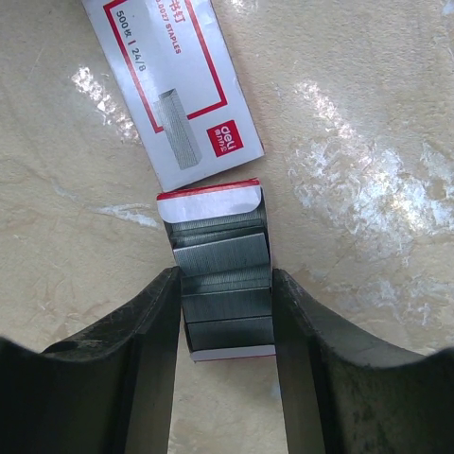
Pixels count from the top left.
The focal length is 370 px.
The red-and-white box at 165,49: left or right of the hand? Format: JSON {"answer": "left"}
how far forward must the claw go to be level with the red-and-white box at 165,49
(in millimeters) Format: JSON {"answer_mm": 41}
